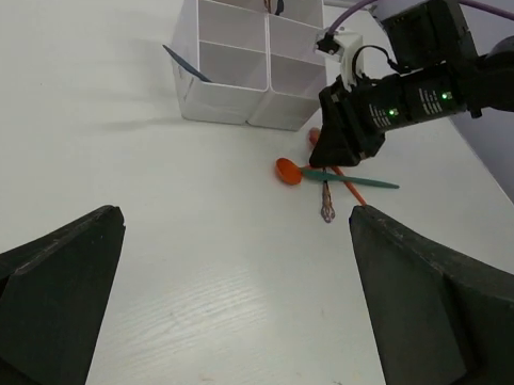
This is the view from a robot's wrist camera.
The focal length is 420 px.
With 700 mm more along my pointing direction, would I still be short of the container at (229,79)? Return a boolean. False
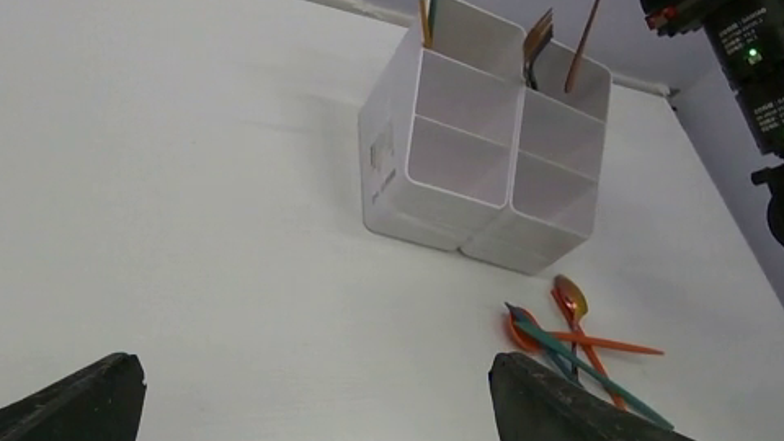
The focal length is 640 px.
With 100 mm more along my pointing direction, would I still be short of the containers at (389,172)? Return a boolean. True
